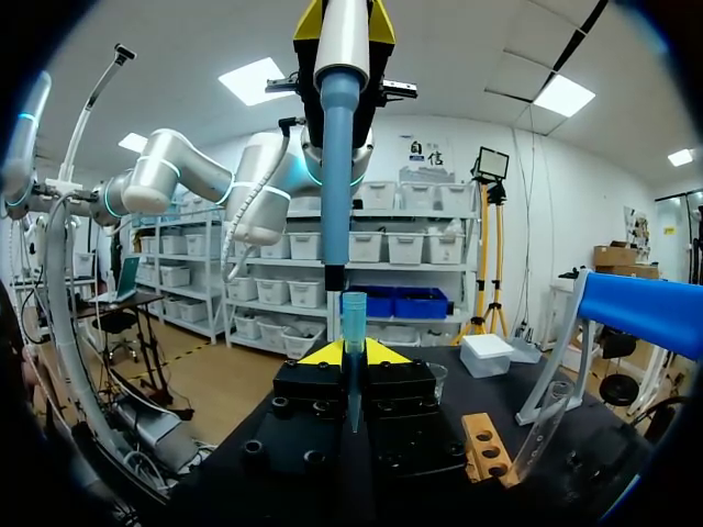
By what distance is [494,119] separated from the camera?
2019 mm

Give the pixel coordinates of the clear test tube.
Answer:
(354,323)

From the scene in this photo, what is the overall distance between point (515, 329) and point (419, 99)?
272.7 centimetres

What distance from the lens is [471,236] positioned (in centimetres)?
205.5

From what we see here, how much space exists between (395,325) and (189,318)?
7.911 feet

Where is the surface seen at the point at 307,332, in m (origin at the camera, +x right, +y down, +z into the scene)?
(-0.458, 0.704, 2.041)

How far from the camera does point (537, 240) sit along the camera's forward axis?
204.4cm

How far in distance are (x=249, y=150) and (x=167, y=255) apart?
297.1 cm

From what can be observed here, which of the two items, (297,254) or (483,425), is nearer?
(483,425)

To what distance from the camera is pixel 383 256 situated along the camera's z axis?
187.8cm

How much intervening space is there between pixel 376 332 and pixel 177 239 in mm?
2640

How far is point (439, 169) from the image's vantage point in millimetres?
2220

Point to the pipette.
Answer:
[342,144]

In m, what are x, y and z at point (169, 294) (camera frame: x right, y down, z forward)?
(-2.697, 0.556, 2.514)

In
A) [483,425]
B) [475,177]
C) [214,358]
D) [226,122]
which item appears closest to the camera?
[483,425]

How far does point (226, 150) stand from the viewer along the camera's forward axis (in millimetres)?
2677

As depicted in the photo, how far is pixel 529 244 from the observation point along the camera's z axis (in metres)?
2.062

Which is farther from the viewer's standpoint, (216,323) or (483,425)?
(216,323)

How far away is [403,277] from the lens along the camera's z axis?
90.90 inches
